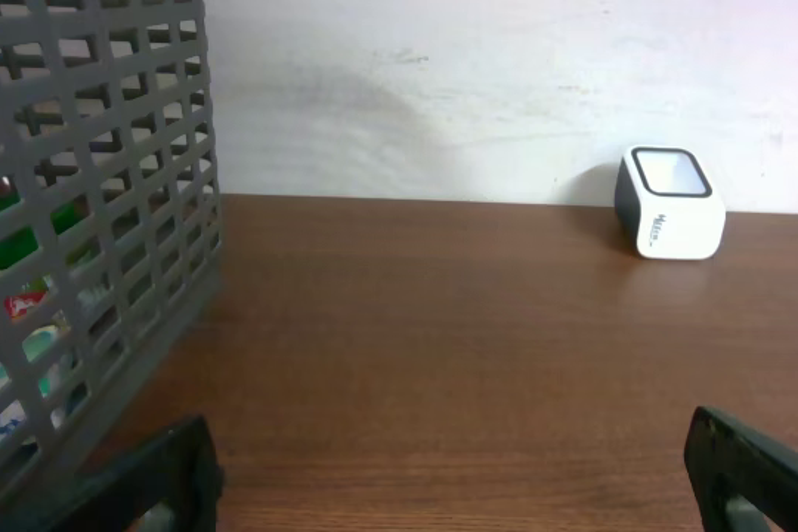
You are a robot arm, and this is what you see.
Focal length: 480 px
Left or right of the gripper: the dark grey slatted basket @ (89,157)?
For the dark grey slatted basket @ (89,157), it's left.
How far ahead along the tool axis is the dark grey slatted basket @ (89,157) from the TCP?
153 mm along the approach axis.
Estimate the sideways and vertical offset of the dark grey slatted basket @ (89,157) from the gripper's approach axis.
To center the dark grey slatted basket @ (89,157) on the tool axis, the gripper moves 172 mm to the left and 20 mm up.
